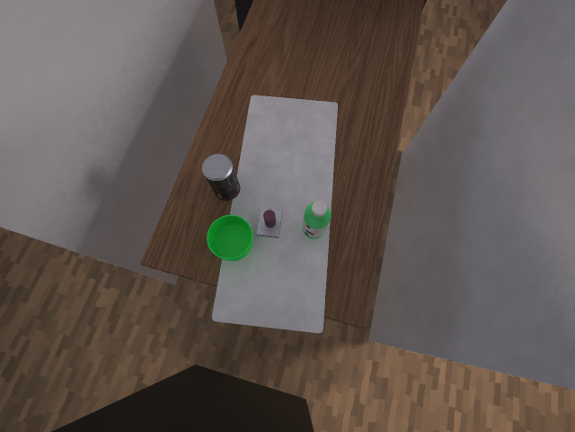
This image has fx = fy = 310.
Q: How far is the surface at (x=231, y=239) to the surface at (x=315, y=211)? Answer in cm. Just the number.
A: 23.3
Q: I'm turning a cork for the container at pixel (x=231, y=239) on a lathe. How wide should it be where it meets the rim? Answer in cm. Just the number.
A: 9.6
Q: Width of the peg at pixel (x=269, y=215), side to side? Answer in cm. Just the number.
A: 2.6
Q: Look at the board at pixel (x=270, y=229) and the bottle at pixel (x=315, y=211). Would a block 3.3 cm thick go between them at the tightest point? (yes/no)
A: yes
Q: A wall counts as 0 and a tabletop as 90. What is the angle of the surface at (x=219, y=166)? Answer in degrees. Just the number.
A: 90
